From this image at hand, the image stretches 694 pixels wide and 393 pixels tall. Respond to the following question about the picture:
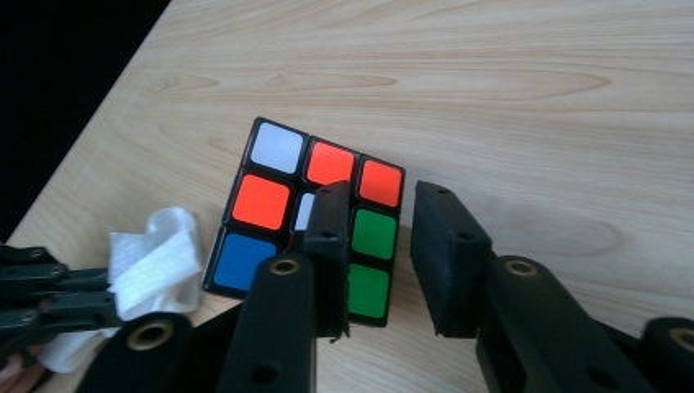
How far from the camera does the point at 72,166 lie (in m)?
0.40

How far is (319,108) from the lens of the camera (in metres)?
0.22

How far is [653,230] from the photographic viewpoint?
0.11m

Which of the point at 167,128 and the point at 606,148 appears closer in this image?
the point at 606,148

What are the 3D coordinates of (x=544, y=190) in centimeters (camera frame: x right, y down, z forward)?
(7.6, -0.2, 13.6)

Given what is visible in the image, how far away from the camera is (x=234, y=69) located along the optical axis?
11.86 inches

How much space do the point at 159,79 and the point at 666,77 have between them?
0.41m

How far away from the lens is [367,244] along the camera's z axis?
0.10m

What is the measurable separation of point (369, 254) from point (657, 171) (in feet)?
0.34

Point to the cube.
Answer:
(279, 197)

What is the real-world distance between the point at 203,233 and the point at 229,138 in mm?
74

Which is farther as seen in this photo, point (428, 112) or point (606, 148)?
point (428, 112)

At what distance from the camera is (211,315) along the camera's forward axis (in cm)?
19.5

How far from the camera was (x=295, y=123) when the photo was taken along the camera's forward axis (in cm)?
22.9

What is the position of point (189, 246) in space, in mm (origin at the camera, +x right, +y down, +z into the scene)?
(-80, 26, 180)

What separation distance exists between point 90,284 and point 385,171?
172 millimetres

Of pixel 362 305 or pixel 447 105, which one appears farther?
pixel 447 105

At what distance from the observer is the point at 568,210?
129 millimetres
